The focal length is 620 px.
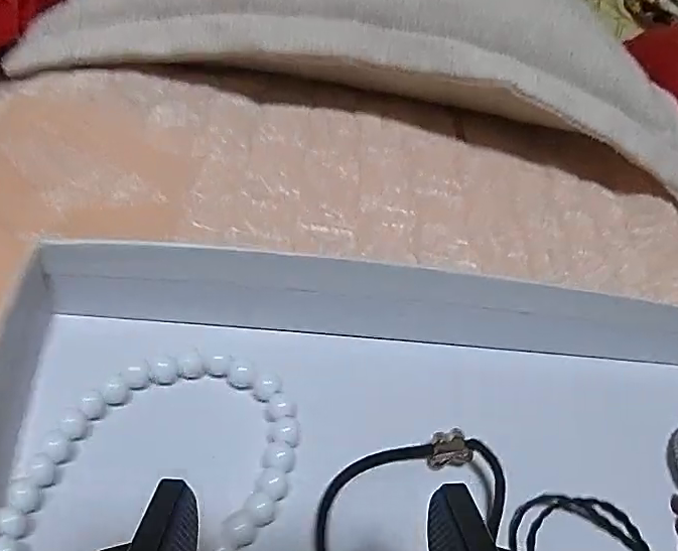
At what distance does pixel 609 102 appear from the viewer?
33.6 cm

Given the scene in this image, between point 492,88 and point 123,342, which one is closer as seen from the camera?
point 123,342

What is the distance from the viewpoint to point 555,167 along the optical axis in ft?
1.202

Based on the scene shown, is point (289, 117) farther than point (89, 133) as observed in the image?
Yes

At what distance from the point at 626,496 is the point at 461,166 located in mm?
200

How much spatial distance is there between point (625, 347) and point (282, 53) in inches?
8.83

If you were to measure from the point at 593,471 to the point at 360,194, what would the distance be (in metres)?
0.163

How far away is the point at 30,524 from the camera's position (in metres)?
0.148

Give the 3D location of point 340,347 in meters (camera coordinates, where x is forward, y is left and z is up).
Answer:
(0.220, 0.000, -0.025)

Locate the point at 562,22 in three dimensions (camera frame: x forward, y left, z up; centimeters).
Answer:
(33.6, -13.4, 15.5)

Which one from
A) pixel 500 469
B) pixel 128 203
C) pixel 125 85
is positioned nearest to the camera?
pixel 500 469

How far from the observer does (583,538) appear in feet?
0.595

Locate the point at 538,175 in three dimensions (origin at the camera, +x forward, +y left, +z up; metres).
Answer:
(0.353, -0.118, 0.061)

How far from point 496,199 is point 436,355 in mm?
126

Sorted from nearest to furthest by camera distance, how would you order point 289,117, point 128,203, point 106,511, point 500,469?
point 106,511
point 500,469
point 128,203
point 289,117

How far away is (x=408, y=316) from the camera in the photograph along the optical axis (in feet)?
0.729

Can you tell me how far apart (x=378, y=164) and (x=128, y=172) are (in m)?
0.126

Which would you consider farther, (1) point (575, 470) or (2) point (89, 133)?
(2) point (89, 133)

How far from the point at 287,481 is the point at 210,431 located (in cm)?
2.9

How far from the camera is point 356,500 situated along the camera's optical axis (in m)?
0.177

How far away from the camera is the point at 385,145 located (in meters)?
0.334

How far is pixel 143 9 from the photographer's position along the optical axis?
12.28 inches

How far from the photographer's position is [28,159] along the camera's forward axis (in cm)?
25.2
